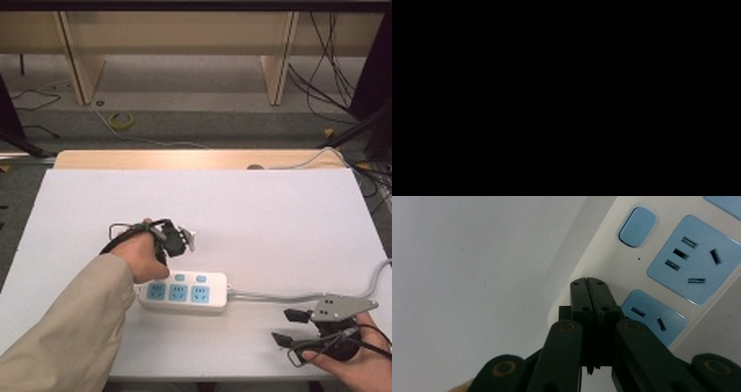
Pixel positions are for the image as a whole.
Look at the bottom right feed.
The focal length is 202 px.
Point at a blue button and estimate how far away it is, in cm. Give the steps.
Position in the image: (635, 226)
Edge pixels: (626, 243), (648, 210)
Apparent size = sqrt((648 - 626)^2 + (243 - 210)^2) = 40 px
Actual size: about 1.8 cm
Distance from the camera = focal length * actual size / apparent size = 202 * 1.8 / 40 = 9.1 cm
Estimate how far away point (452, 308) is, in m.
0.16
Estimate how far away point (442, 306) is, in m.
0.16
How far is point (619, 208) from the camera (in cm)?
9.6
